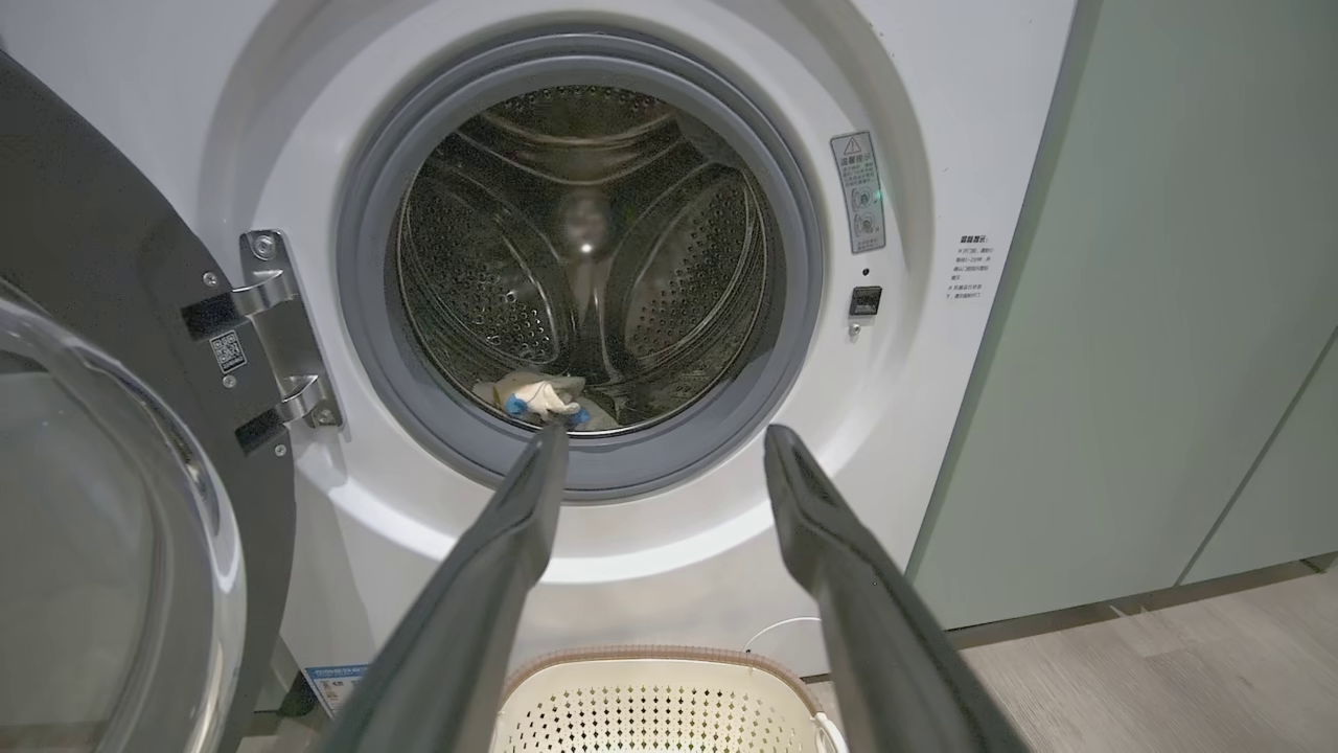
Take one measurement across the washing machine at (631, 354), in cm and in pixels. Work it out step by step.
True span ≈ 52.3 cm
Endpoints: (110, 354), (974, 354)
Span in the image = 974 − 110 = 864 px
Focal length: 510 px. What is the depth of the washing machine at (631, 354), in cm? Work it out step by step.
Depth = focal length × true span / span in the image = 510 × 52.3 / 864 = 30.9 cm
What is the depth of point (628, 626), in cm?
49.5
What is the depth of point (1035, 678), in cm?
61.7
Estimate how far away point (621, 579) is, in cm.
46.4
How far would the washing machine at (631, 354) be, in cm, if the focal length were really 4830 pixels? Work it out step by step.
Depth = focal length × true span / span in the image = 4830 × 52.3 / 864 = 292.4 cm
